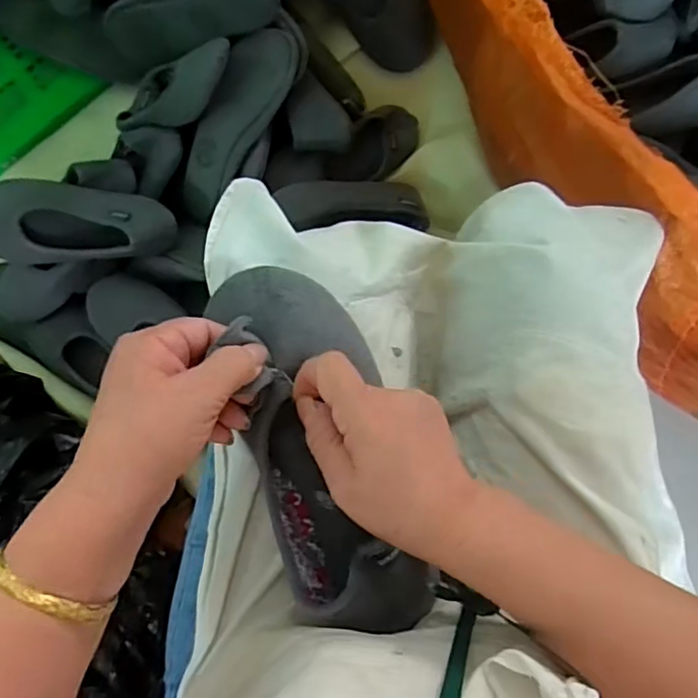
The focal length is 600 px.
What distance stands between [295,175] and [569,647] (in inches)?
24.38

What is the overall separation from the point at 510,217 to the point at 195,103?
41.4cm

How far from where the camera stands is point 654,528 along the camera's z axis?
40.9 centimetres

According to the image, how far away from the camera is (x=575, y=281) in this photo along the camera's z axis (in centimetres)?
39.5

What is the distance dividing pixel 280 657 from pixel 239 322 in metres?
0.186

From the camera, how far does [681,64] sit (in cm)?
62.2

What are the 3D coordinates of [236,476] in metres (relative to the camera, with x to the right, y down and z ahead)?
(-0.076, 0.086, 0.408)

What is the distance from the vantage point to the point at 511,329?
40.3 cm

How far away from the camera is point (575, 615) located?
302 millimetres

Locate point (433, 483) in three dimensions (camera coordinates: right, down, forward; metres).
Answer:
(0.044, 0.069, 0.310)

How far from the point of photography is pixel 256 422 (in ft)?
1.197

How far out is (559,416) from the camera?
38.7 cm

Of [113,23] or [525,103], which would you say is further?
[113,23]

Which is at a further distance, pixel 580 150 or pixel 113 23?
pixel 113 23

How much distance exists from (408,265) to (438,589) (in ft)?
0.757

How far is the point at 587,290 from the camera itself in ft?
1.289

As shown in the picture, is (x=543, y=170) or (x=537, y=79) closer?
(x=537, y=79)

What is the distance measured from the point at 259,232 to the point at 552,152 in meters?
0.362

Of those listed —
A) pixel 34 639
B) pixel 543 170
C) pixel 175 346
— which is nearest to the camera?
pixel 34 639

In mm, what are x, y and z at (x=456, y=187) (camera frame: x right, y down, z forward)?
(153, -230, 845)

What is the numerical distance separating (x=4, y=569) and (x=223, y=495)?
0.153 meters

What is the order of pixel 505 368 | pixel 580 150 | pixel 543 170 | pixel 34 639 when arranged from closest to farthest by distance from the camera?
pixel 34 639
pixel 505 368
pixel 580 150
pixel 543 170

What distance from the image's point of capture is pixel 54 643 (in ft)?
0.911
